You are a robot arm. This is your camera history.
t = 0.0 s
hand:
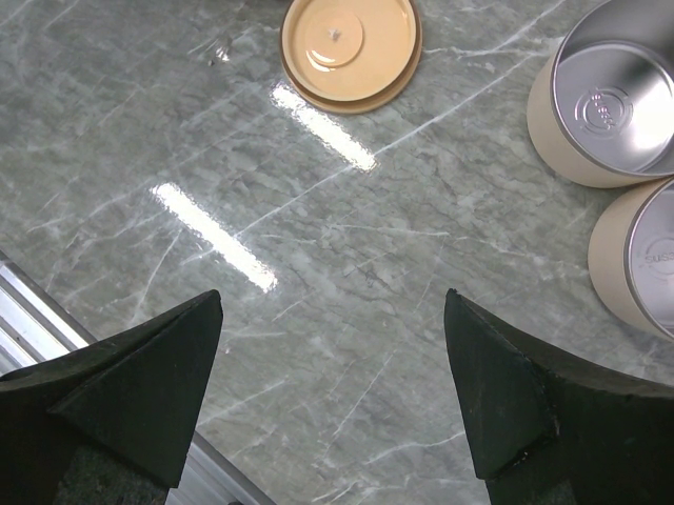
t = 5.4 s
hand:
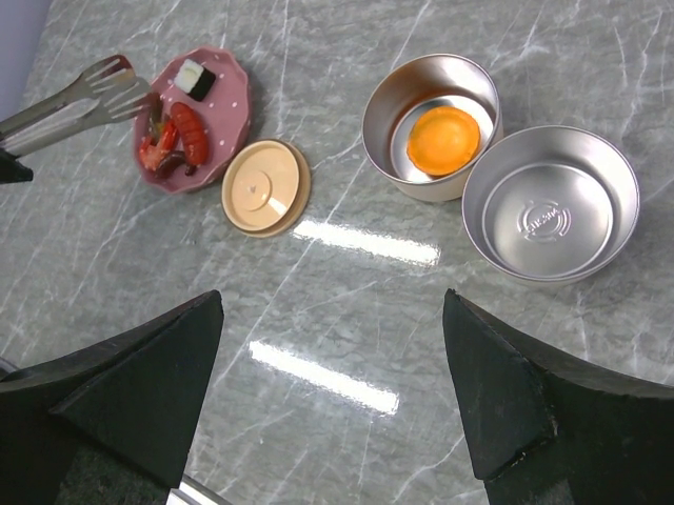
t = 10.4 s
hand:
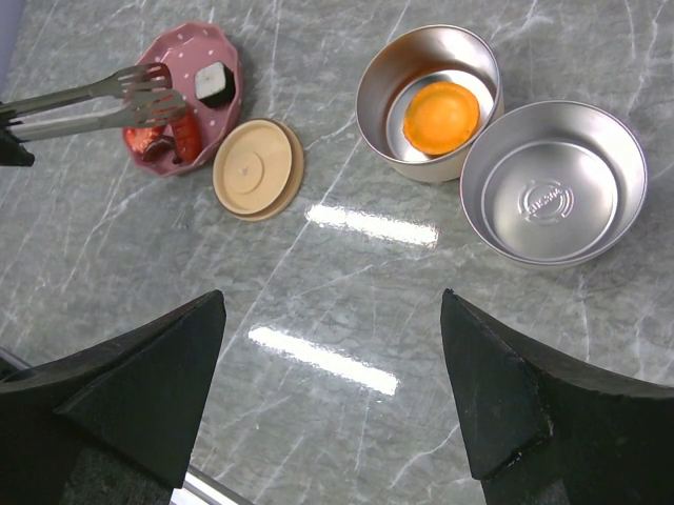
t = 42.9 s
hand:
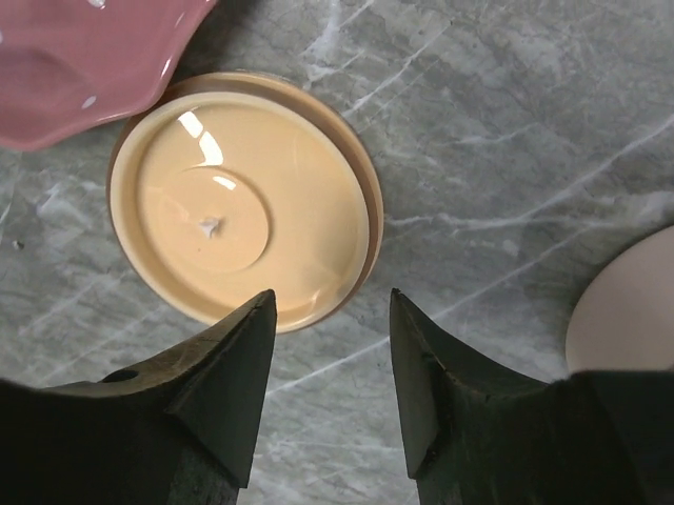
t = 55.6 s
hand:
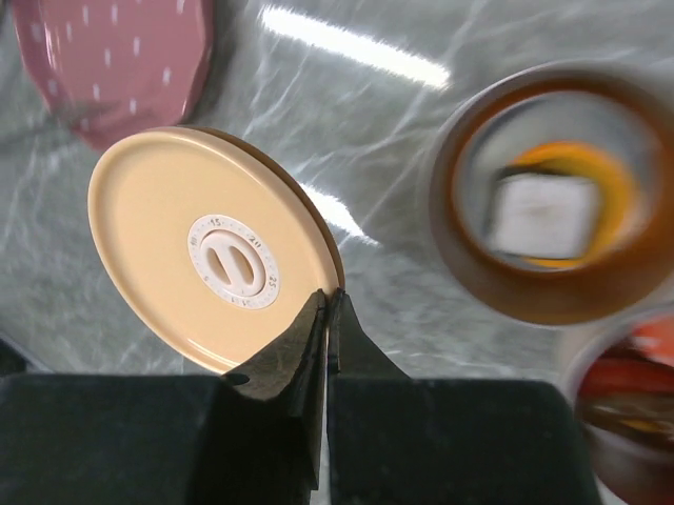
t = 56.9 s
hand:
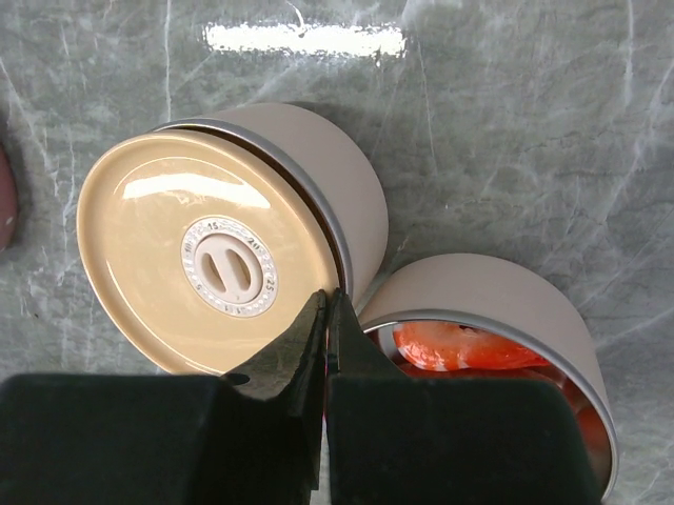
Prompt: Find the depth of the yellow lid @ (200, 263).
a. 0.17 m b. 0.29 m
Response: a. 0.17 m

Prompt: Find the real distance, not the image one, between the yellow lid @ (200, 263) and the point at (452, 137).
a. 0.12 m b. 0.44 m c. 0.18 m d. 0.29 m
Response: a. 0.12 m

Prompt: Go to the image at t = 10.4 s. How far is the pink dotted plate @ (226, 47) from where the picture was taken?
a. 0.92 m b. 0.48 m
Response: b. 0.48 m

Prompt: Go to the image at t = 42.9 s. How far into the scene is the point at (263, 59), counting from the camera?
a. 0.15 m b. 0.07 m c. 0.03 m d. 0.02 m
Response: a. 0.15 m

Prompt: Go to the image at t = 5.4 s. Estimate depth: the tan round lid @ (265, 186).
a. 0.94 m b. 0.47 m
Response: b. 0.47 m

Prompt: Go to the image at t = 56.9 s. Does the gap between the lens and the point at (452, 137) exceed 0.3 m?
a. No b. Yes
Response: a. No

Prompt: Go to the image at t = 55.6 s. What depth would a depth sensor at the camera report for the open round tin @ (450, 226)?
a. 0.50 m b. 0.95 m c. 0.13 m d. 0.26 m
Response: d. 0.26 m

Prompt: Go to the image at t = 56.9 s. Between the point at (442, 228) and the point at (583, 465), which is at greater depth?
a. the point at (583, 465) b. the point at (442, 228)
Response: b. the point at (442, 228)

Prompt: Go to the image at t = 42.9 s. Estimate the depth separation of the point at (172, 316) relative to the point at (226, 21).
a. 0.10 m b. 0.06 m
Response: b. 0.06 m

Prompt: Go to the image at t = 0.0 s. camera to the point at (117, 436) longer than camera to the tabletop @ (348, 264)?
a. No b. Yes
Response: a. No

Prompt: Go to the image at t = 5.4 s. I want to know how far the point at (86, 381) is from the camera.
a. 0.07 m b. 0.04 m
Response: a. 0.07 m

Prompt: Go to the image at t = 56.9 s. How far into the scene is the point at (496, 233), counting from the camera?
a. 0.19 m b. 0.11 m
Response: a. 0.19 m

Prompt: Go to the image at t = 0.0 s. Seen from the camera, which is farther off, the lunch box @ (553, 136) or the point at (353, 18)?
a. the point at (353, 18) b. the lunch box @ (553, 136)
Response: a. the point at (353, 18)

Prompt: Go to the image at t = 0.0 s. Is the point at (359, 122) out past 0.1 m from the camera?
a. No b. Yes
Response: b. Yes

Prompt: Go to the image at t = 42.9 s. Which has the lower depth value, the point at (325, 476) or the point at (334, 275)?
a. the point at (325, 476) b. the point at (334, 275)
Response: b. the point at (334, 275)

